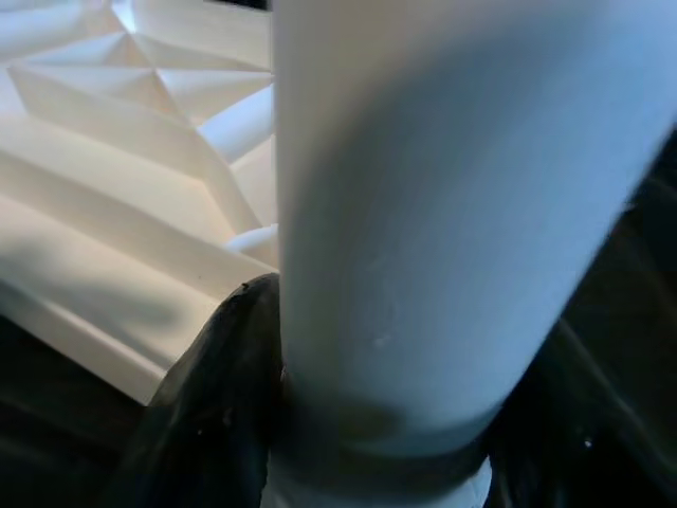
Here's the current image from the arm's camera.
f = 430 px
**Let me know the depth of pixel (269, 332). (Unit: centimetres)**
6.7 centimetres

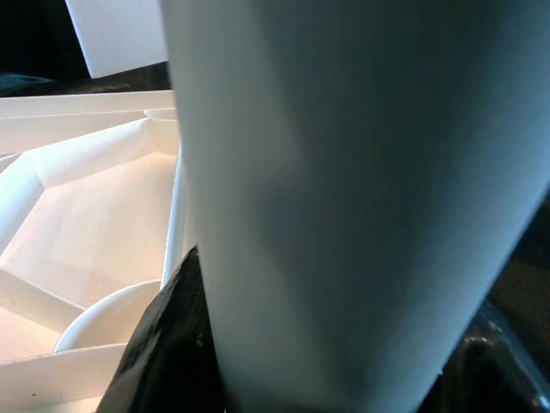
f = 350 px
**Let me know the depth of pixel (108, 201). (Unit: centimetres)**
24.3 centimetres

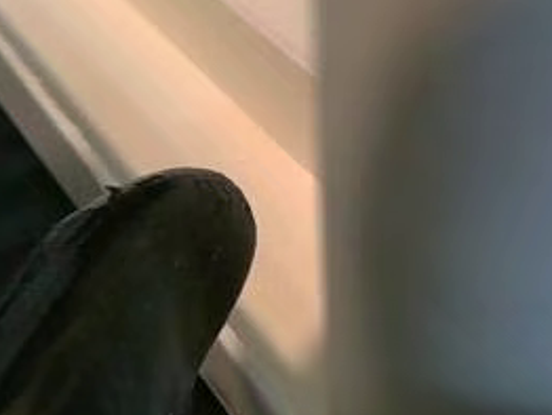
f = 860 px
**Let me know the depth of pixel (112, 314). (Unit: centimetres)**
7.4 centimetres

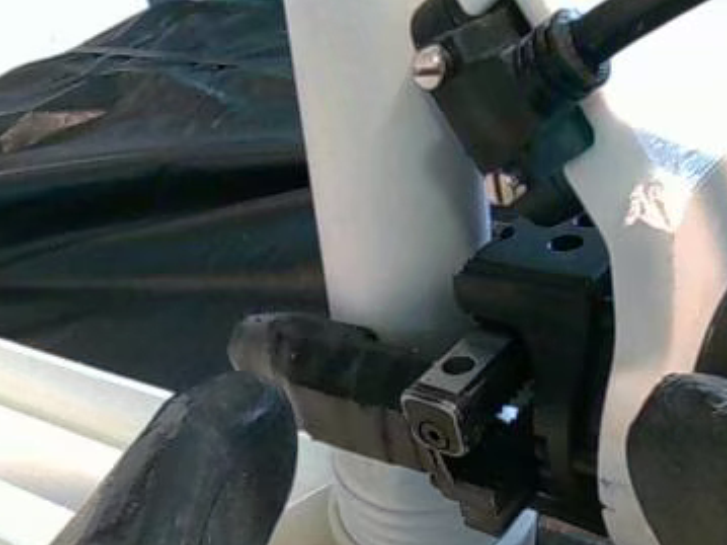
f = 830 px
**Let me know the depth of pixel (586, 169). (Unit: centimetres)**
12.4 centimetres

